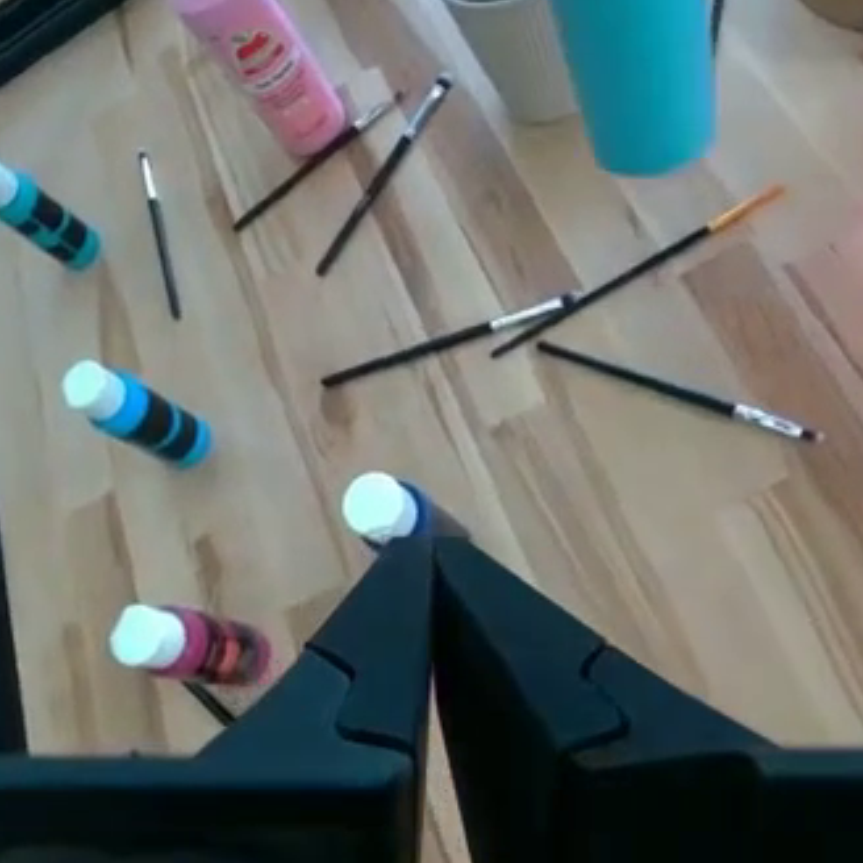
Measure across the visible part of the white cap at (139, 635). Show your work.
Physical span ~ 3.3 cm
Edge pixels: (113, 627), (183, 650)
Apparent span = sqrt((183 - 113)**2 + (650 - 627)**2) = 74 px
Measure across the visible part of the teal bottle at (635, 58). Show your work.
Physical span ~ 4.9 cm
Edge pixels: (568, 64), (712, 52)
Apparent span = sqrt((712 - 568)**2 + (64 - 52)**2) = 144 px
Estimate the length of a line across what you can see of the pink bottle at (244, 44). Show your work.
Physical span ~ 4.7 cm
Edge pixels: (219, 61), (287, 16)
Apparent span = sqrt((287 - 219)**2 + (61 - 16)**2) = 82 px
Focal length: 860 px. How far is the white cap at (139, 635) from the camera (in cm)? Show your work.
Distance from the camera = focal length * physical span / apparent span = 860 * 3.3 / 74 = 38.4 cm
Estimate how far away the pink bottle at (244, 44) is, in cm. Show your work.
Distance from the camera = focal length * physical span / apparent span = 860 * 4.7 / 82 = 49.3 cm
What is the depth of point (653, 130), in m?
0.312
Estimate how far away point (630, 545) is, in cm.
40.9
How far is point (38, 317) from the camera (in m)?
0.626
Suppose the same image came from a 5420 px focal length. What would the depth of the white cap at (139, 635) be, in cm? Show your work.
Distance from the camera = focal length * physical span / apparent span = 5420 * 3.3 / 74 = 241.7 cm
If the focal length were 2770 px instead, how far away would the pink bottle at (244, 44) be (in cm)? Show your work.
Distance from the camera = focal length * physical span / apparent span = 2770 * 4.7 / 82 = 158.8 cm
